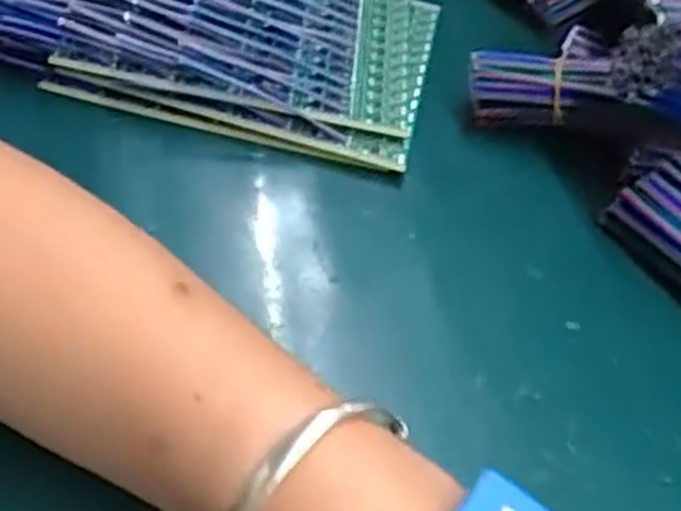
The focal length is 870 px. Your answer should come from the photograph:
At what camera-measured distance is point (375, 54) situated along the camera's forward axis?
51.6 cm

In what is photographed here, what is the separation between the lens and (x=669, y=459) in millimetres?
384

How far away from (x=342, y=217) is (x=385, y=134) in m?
0.059

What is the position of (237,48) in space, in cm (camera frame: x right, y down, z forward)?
(-5.7, -11.5, 47.7)

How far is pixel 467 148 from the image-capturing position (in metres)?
0.495

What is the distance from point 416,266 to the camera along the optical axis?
425 mm

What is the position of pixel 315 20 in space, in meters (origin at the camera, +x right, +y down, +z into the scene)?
(-0.014, -0.142, 0.521)

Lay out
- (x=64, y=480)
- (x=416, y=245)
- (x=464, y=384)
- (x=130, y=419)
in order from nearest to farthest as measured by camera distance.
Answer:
(x=130, y=419)
(x=64, y=480)
(x=464, y=384)
(x=416, y=245)

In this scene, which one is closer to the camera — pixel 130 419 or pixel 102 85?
pixel 130 419

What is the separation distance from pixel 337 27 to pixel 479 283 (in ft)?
0.620

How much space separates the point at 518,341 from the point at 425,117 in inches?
5.85

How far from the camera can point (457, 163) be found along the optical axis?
0.483 metres

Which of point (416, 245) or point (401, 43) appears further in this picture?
point (401, 43)

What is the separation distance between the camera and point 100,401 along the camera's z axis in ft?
0.854

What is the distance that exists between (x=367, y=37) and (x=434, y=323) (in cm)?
20.1

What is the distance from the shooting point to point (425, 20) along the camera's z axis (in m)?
0.570

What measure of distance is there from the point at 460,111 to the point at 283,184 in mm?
126

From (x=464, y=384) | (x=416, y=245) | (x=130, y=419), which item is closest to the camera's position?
(x=130, y=419)

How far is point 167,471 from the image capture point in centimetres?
26.1

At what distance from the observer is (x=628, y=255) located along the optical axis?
18.27 inches

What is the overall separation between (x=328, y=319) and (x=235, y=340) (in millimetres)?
129

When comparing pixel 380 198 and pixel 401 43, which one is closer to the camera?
pixel 380 198

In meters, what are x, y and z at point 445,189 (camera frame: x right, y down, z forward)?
(0.052, -0.035, 0.466)
